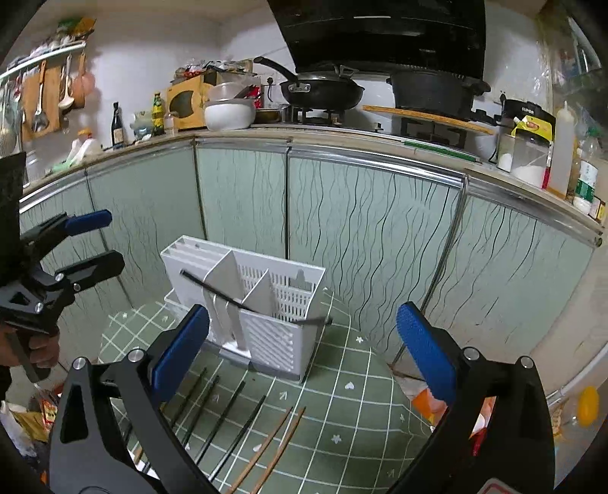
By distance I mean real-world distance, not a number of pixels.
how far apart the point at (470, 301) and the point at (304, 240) ~0.497 meters
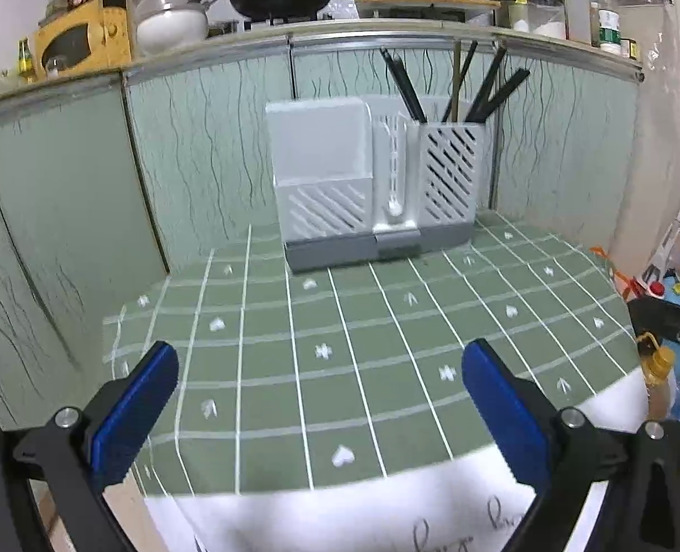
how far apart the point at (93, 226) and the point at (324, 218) ~0.609 meters
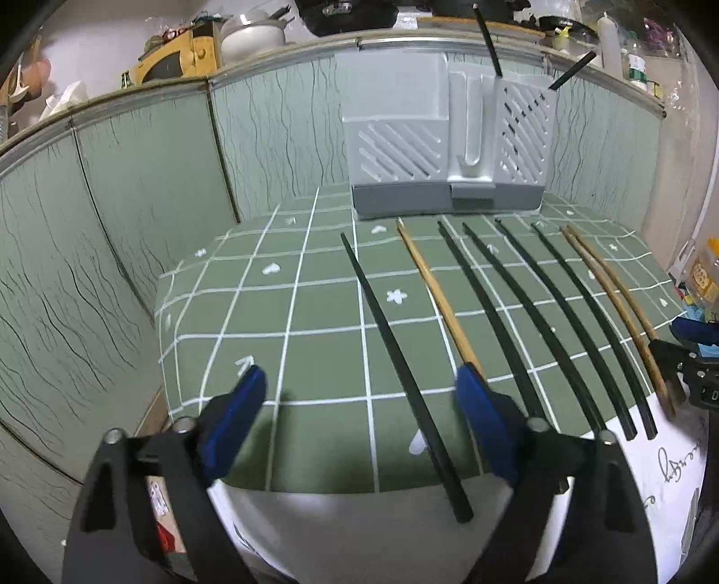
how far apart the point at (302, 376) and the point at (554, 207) ~0.403 meters
